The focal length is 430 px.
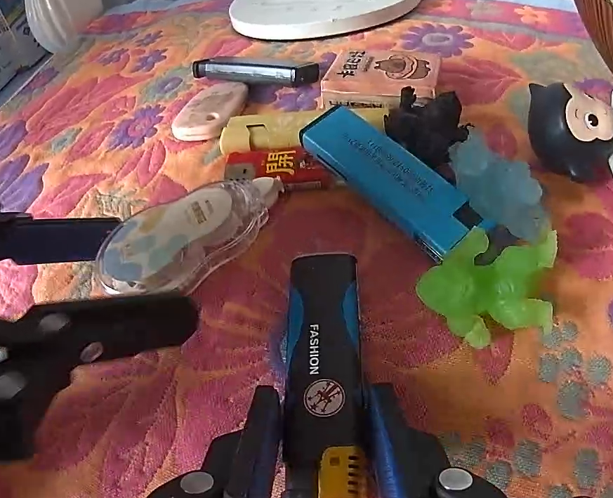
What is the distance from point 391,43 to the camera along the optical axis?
0.836ft

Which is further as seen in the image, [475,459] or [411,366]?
[411,366]

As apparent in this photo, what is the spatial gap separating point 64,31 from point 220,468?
51.3 centimetres

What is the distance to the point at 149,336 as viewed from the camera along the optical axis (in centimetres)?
12.2

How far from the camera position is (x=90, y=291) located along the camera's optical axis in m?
0.171

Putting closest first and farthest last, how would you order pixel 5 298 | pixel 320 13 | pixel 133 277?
pixel 133 277
pixel 5 298
pixel 320 13

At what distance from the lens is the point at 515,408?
0.358 ft

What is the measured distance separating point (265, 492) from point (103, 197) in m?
0.182

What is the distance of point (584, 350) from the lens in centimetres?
11.4

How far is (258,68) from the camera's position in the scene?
0.768ft

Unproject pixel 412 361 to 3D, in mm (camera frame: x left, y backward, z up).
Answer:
(-32, -126, -34)

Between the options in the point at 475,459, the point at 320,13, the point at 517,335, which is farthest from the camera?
the point at 320,13

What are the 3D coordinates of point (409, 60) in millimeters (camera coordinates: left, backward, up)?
(-52, -203, 98)

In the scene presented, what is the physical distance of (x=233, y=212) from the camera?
0.521 feet

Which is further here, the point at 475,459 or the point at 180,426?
the point at 180,426

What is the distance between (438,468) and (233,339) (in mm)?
84

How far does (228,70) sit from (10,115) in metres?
0.247

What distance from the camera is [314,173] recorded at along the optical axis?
17.6cm

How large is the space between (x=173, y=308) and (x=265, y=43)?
0.760 ft

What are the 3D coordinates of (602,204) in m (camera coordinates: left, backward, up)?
(-0.121, -0.148, 0.021)

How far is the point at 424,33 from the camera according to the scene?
261mm

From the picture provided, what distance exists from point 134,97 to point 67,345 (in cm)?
23.3
